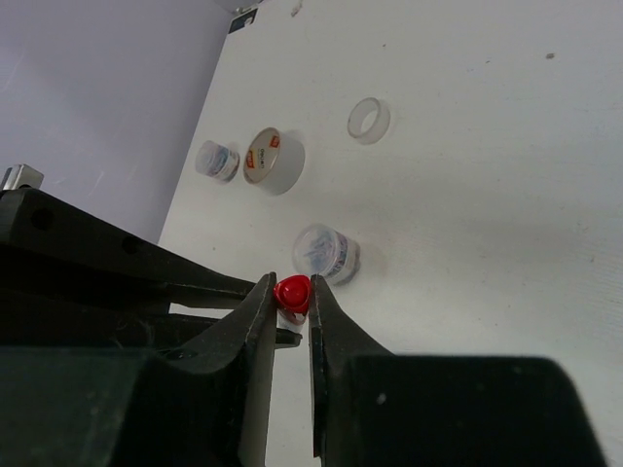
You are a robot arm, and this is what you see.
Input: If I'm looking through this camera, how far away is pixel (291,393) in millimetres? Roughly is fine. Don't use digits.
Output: Four hundred forty-four millimetres
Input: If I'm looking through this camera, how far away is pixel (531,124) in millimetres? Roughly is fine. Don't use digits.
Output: Three hundred twenty-one millimetres
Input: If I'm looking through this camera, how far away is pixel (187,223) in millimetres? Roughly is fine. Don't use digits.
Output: Seven hundred sixty-one millimetres
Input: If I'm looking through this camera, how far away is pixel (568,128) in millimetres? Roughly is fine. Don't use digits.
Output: Three hundred millimetres
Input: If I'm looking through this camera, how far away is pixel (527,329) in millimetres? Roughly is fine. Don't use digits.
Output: Two hundred eighty-six millimetres
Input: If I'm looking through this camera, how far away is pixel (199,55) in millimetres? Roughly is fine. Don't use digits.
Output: Eight hundred sixty-five millimetres
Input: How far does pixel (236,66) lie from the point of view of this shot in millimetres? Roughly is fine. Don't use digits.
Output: Seven hundred seventy-eight millimetres
